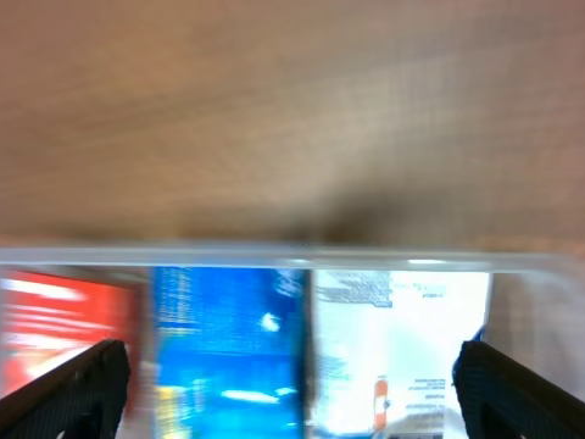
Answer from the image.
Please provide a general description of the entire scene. A clear container holding red, blue and white packages sits against a blurred brown surface. Two dark gripper fingers extend into view from the lower corners. The packages bear printed text and glossy highlights.
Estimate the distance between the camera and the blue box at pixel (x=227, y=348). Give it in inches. It's 8.3 inches away.
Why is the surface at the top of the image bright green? It is brown, not green.
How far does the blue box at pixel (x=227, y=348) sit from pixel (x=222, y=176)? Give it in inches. 4.0 inches
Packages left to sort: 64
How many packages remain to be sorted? 64 packages
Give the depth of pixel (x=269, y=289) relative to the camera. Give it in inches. 8.1 inches, roughly.
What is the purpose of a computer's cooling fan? It moves air through the computer to carry heat away from its components.
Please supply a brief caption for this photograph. Gripper above colourful packages in a clear container
